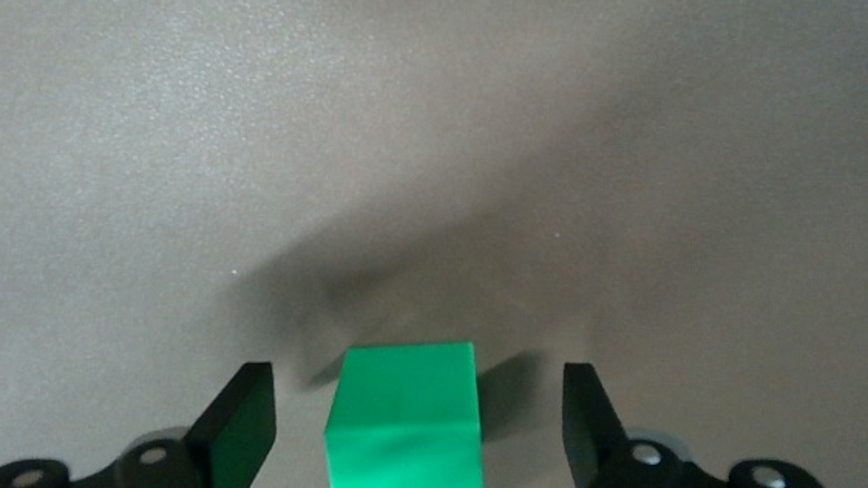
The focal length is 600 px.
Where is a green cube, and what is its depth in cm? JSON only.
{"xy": [405, 431], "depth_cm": 13.2}
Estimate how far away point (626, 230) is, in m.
0.153
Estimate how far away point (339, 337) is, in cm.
16.1
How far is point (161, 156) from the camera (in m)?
0.148
